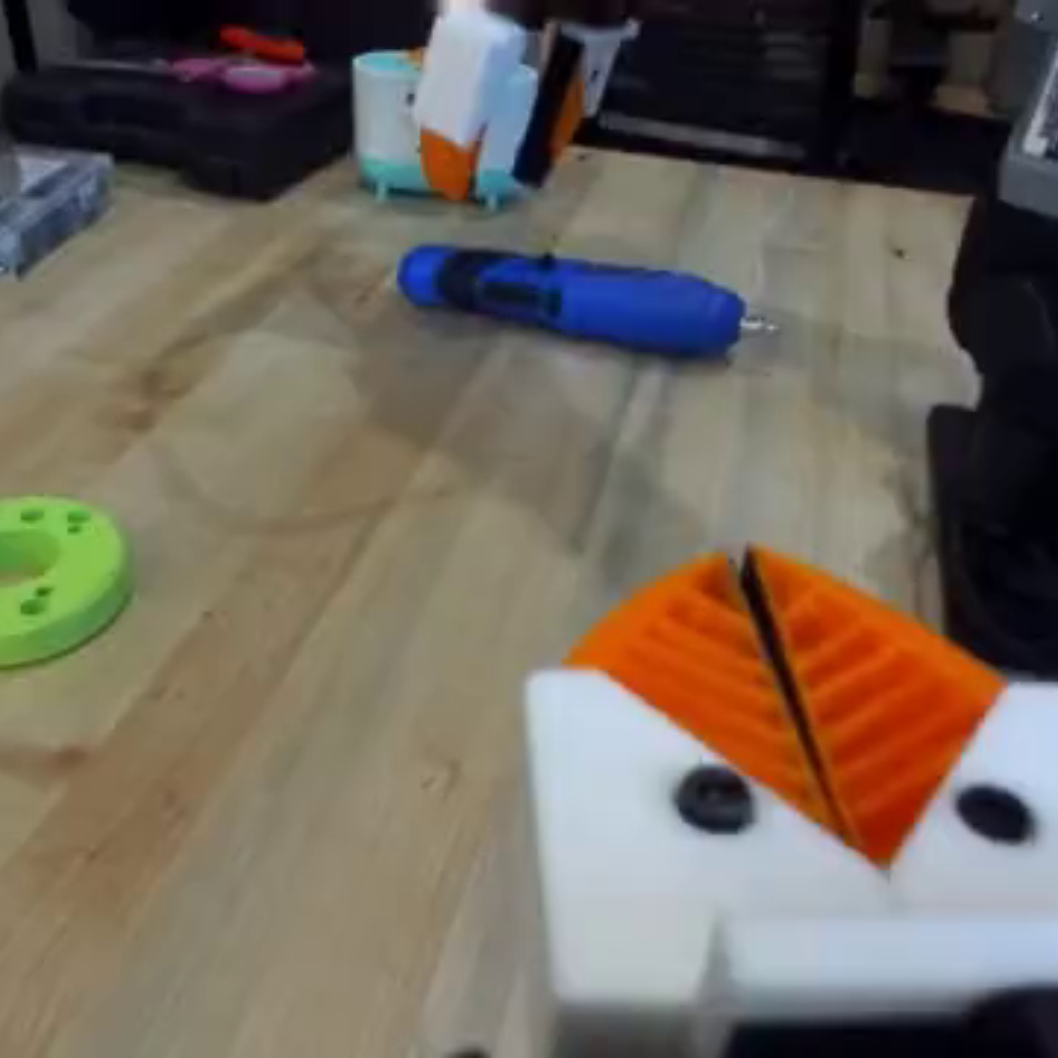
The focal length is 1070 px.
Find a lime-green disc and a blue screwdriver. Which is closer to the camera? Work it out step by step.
Lime-green disc: at (10, 577), depth ≈ 43.2 cm
Blue screwdriver: at (671, 312), depth ≈ 59.4 cm
Depths: 43.2 < 59.4
Closer: lime-green disc
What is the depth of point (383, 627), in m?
0.424
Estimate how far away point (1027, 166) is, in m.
0.382
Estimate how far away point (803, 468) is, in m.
0.531
